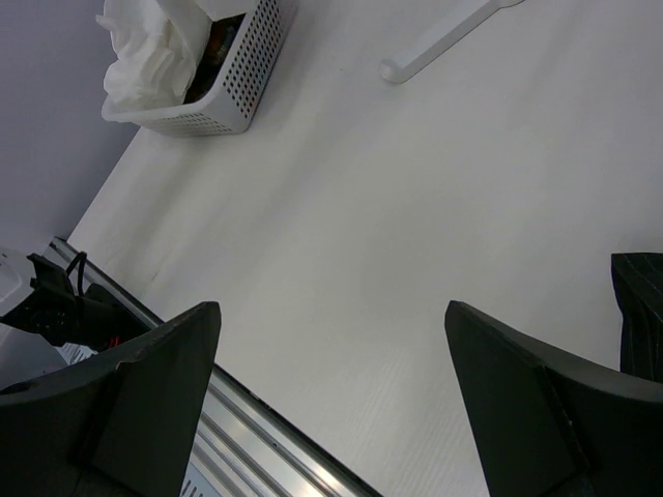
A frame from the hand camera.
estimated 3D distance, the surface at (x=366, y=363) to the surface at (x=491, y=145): 0.262 m.
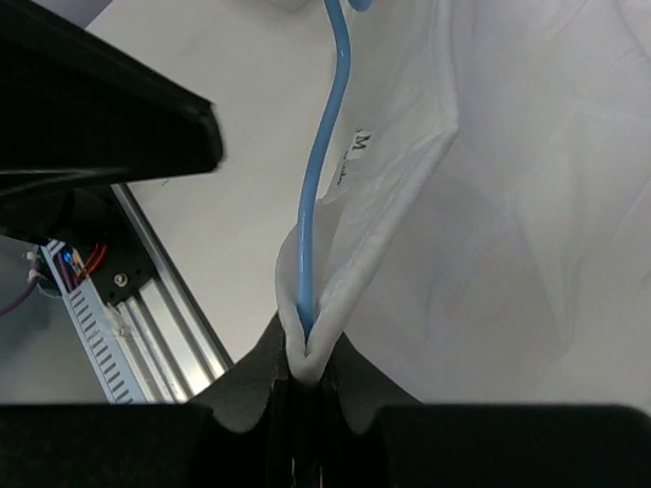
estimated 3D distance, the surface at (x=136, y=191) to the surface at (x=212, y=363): 0.222 m.
